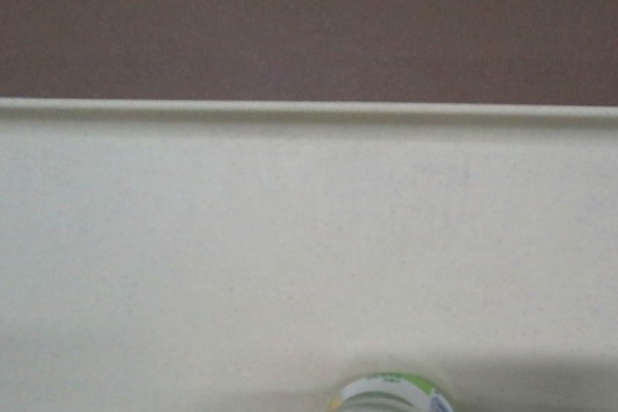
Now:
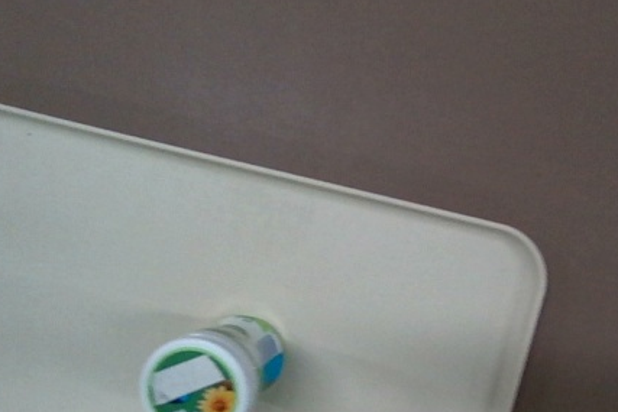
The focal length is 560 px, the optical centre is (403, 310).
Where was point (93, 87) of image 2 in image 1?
[69, 45]
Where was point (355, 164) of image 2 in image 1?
[525, 70]
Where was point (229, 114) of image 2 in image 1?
[296, 37]
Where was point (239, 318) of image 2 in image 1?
[377, 379]
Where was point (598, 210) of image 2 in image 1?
out of view
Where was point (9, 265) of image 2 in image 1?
out of view
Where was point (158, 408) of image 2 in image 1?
out of view
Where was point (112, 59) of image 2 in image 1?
out of view
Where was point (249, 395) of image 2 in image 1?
out of view
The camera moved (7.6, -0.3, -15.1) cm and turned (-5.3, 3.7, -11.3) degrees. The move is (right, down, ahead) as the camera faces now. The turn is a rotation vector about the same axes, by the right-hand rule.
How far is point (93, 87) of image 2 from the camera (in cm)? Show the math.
Same point in image 1: (69, 45)
Lens distortion: small
Corrected for the turn = (69, 45) rotated by (5.3, -3.7, 11.3) degrees = (68, -105)
Parallax in y = -105 - 87 = -192 px
Pixels from centre = -105 - 310 = -415 px
Depth = (focal length * move down - pixels from centre * move ahead) / parallax = (560 * (-0.3) - (-415) * (-15.1)) / (-192) = (-168 - 6266.5) / (-192) = -6434.5 / (-192) = 33.5 cm
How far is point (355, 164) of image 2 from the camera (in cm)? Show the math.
Same point in image 1: (525, 70)
Lens distortion: small
Corrected for the turn = (525, 70) rotated by (5.3, -3.7, 11.3) degrees = (543, 37)
Parallax in x = 543 - 355 = 188 px
Pixels from centre = 543 - 403 = 140 px
Depth = (focal length * move right - pixels from centre * move ahead) / parallax = (560 * 7.6 - 140 * (-15.1)) / 188 = (4256 - (-2114)) / 188 = 6370 / 188 = 33.9 cm
